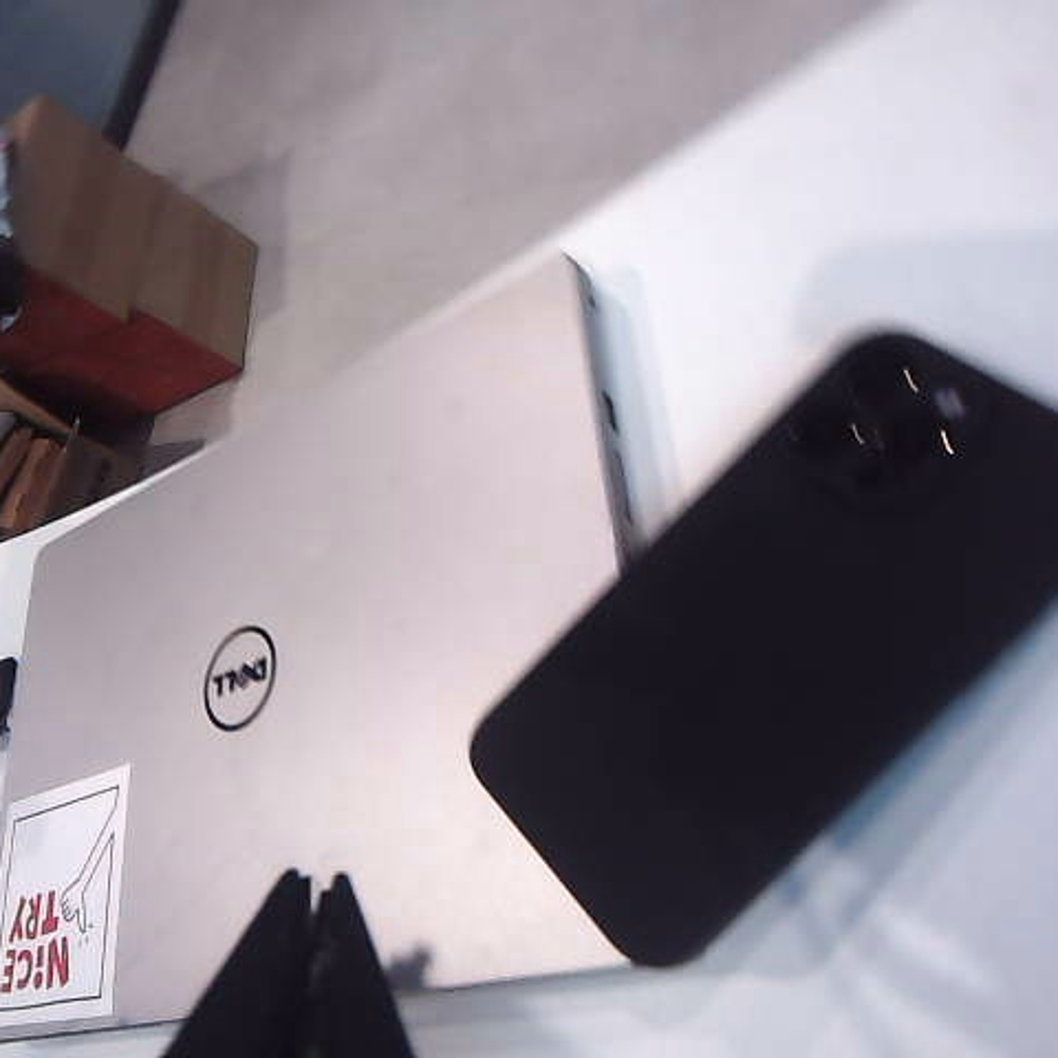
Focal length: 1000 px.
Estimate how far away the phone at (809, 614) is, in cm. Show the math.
Actual size ≈ 16.0 cm
Endpoints: (554, 870), (1026, 398)
Size in pixels = √((1026 − 554)² + (870 − 398)²) = 668 px
Distance = focal length × actual size / size in pixels = 1000 × 16.0 / 668 = 24.0 cm
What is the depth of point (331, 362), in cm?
162.4
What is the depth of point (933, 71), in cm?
29.8
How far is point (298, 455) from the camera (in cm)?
40.0
